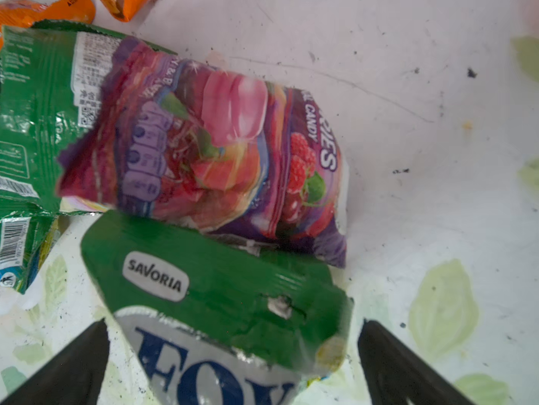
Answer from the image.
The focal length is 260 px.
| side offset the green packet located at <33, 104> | 9.8 cm left |
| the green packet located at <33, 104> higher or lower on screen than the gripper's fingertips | higher |
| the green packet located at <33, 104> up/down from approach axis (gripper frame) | 6.5 cm up |
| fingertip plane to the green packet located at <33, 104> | 7.1 cm |
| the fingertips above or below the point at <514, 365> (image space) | above |
